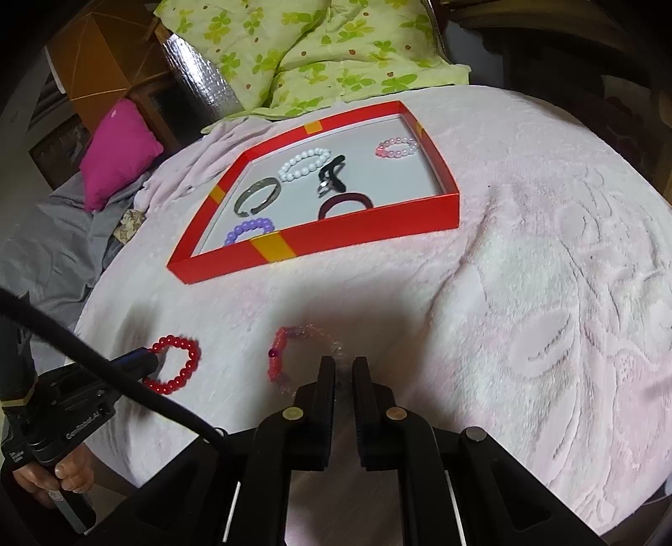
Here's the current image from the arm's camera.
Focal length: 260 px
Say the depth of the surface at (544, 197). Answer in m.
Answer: 0.158 m
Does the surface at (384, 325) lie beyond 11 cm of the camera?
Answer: Yes
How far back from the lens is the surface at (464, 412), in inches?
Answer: 4.1 in
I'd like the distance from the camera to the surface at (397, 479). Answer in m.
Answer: 0.098 m
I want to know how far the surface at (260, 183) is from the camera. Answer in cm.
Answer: 28.7 cm
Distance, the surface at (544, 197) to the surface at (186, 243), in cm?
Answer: 35.7 cm
